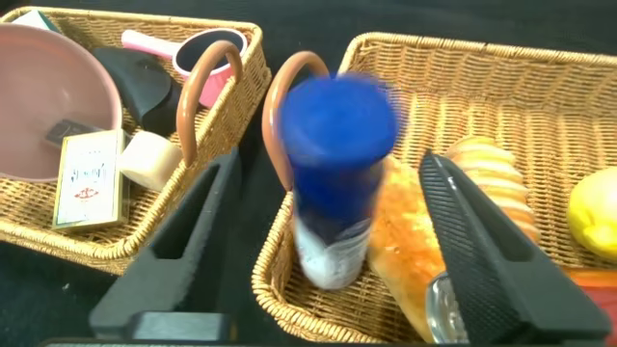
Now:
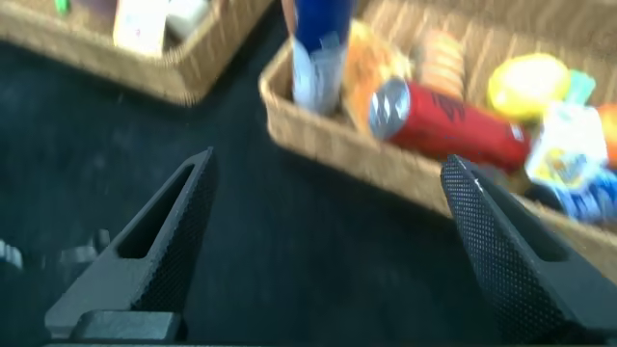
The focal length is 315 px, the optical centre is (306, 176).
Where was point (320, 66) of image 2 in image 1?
[341, 250]
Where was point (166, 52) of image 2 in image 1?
[126, 209]
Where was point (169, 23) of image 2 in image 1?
[126, 177]
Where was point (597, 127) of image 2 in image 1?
out of view
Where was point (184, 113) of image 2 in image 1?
hidden
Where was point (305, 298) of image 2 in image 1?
out of view
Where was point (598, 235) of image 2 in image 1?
out of view
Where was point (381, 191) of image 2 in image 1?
out of view
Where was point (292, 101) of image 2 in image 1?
[300, 266]
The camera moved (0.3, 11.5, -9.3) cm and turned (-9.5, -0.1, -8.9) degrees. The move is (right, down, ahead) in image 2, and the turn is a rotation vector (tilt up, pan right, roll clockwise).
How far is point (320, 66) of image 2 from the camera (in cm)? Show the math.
In image 1: (341, 250)
Lens distortion: small
With the camera's turn undone = (341, 250) rotated by (9.5, 0.1, 8.9) degrees = (333, 201)
Disparity in y = 201 - 66 = 135 px
Pixels from centre = 201 - 176 = 25 px
Depth = (focal length · move down - pixels from centre · move ahead) / disparity = (315 · 11.5 - 25 · (-9.3)) / 135 = (3622.5 - (-232.5)) / 135 = 3855 / 135 = 28.6 cm
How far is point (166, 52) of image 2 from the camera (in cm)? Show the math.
In image 1: (126, 209)
Lens distortion: small
With the camera's turn undone = (126, 209) rotated by (9.5, 0.1, 8.9) degrees = (127, 129)
Disparity in y = 129 - 52 = 77 px
Pixels from centre = 129 - 176 = -47 px
Depth = (focal length · move down - pixels from centre · move ahead) / disparity = (315 · 11.5 - (-47) · (-9.3)) / 77 = (3622.5 - 437.1) / 77 = 3185.4 / 77 = 41.4 cm
